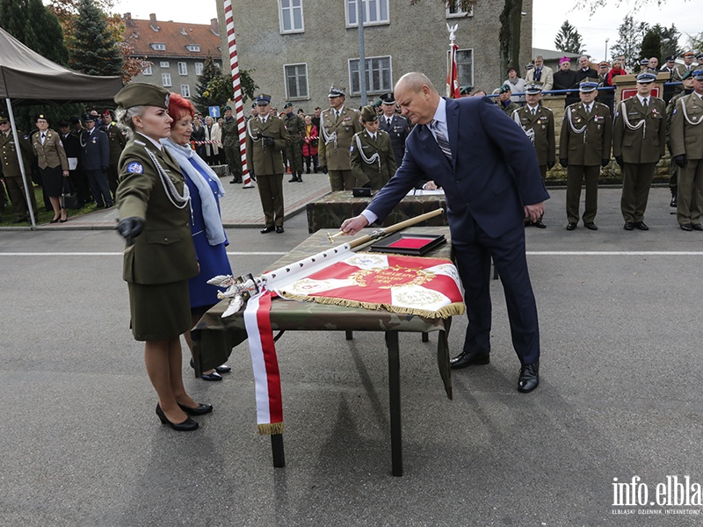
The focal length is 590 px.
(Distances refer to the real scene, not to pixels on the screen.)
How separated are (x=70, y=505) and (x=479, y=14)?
30486 mm

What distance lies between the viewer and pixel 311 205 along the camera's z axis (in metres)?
6.06

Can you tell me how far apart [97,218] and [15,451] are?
9557 millimetres

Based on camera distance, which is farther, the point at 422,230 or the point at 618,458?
the point at 422,230

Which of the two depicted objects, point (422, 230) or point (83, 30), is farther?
point (83, 30)

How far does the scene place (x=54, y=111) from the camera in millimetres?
18587

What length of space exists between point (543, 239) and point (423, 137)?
16.4 feet

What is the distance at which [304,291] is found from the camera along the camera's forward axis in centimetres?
298

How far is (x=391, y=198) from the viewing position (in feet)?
13.0

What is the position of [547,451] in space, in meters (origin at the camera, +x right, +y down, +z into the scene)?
(1.02, 0.98, 3.05)

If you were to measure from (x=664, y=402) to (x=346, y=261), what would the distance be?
2.08 m

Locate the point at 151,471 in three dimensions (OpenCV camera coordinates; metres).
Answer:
(-1.06, 1.10, 3.12)

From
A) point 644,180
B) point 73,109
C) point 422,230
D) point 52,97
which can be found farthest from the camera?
point 73,109

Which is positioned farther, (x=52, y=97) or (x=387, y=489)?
(x=52, y=97)

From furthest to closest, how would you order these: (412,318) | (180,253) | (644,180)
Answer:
(644,180) > (180,253) > (412,318)

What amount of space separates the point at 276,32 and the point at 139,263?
3141cm

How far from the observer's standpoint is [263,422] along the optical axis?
2.90m

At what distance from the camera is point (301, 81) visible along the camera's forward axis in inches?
1263

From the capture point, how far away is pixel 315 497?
2.80m

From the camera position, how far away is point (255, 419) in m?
3.60

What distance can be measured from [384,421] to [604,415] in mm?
1273

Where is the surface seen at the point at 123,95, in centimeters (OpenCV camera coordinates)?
(-124, -91, 319)

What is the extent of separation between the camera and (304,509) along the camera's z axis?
2.72 meters
